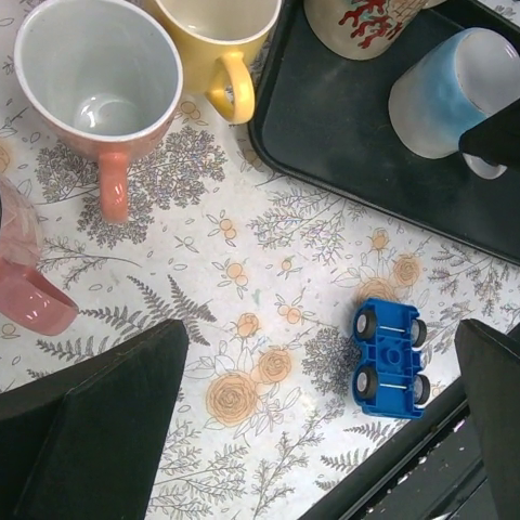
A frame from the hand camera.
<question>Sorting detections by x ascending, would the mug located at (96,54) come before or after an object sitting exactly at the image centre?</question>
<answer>before</answer>
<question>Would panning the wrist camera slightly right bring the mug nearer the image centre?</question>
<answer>no</answer>
